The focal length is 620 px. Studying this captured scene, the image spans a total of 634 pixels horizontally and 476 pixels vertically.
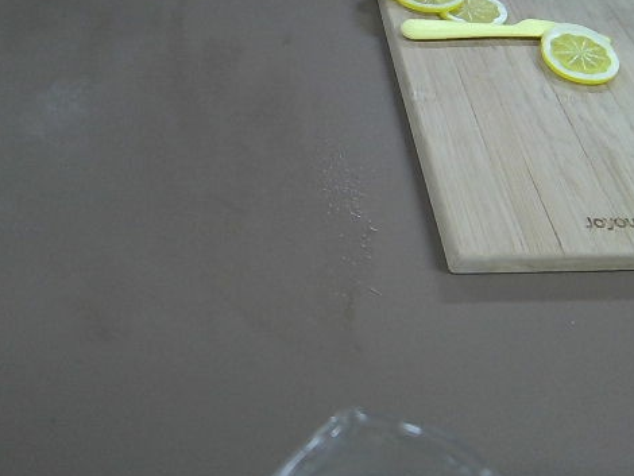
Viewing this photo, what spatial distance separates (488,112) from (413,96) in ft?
0.176

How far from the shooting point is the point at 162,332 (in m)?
0.324

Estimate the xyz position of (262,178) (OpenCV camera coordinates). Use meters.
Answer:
(-0.035, -0.038, 0.398)

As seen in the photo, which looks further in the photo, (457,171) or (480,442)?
(457,171)

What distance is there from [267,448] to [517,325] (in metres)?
0.152

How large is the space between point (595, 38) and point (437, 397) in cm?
33.2

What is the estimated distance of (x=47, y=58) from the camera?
0.458m

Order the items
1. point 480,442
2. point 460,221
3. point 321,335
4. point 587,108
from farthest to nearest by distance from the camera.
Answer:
point 587,108 > point 460,221 > point 321,335 > point 480,442

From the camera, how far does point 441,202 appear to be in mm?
378

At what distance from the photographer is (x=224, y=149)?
16.28 inches

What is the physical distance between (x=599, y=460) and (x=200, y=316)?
0.687 feet

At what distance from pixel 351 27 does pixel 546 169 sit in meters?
0.212

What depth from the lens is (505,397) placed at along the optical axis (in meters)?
0.317

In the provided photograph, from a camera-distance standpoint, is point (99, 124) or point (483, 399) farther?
point (99, 124)

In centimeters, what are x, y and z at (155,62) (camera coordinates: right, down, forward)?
(-12.1, -13.2, 46.5)

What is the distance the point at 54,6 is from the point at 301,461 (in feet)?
1.363

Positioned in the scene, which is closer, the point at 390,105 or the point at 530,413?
the point at 530,413

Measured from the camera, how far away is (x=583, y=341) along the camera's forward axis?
1.120 feet

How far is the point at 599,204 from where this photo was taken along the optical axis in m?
0.386

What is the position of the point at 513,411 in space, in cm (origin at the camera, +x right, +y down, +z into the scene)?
(9.8, 8.6, 31.2)

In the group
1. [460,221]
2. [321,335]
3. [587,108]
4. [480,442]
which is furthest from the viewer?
[587,108]

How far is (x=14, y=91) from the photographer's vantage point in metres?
0.432

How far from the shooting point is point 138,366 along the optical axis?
0.311 meters
